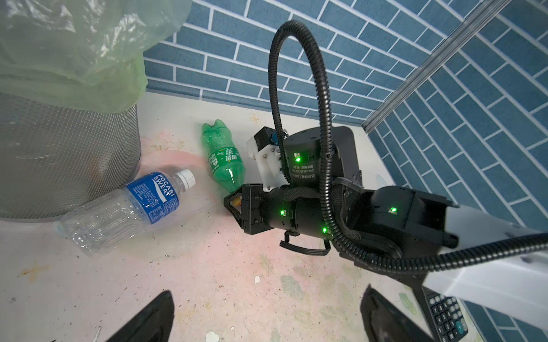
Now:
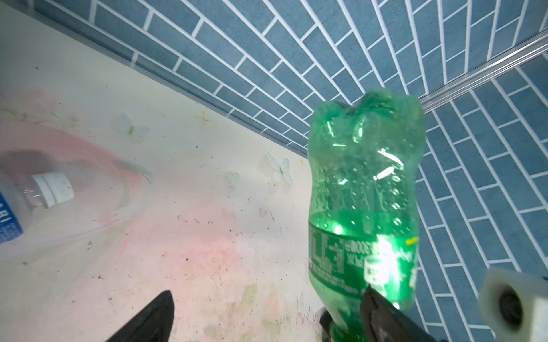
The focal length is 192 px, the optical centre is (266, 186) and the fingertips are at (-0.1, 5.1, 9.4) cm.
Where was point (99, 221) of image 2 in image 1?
[210, 199]
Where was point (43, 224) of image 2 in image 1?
[184, 203]
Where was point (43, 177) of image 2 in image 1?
[180, 172]
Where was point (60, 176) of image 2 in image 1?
[187, 171]
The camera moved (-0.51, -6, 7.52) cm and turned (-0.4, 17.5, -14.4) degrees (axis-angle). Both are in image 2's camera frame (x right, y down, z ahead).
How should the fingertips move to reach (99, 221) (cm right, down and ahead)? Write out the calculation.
Same point in image 1: (210, 199)
Lens distortion: small
Without the rotation = (210, 199) rotated by (0.4, -17.5, 14.4) degrees = (137, 175)
Shift in y = 175 - 221 = -46 px
Pixels from centre = 175 - 186 = -11 px
Depth = (focal length * move down - pixels from centre * move ahead) / shift = (192 * (-6) - (-11) * 7.52) / (-46) = (-1152 - (-82.72)) / (-46) = -1069.28 / (-46) = 23.2 cm
Right of the camera ~ -20.2 cm
Down from the camera ~ 3.9 cm
Offset = (right, down, depth) - fingertips = (-20.2, 3.9, 23.2) - (-0.1, 5.1, 9.4) = (-20.1, -1.2, 13.8) cm
Would closing now pinch that exact spot? no
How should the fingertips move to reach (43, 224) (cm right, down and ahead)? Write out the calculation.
Same point in image 1: (184, 203)
Lens distortion: small
Without the rotation = (184, 203) rotated by (0.4, -17.5, 14.4) degrees = (100, 171)
Shift in x = 100 - 43 = 57 px
Pixels from centre = 100 - 266 = -166 px
Depth = (focal length * move right - pixels from centre * move ahead) / shift = (192 * (-0.51) - (-166) * 7.52) / 57 = (-97.92 - (-1248.32)) / 57 = 1150.4 / 57 = 20.2 cm
Right of the camera ~ -23.6 cm
Down from the camera ~ 3.6 cm
Offset = (right, down, depth) - fingertips = (-23.6, 3.6, 20.2) - (-0.1, 5.1, 9.4) = (-23.5, -1.5, 10.8) cm
Would closing now pinch that exact spot? no
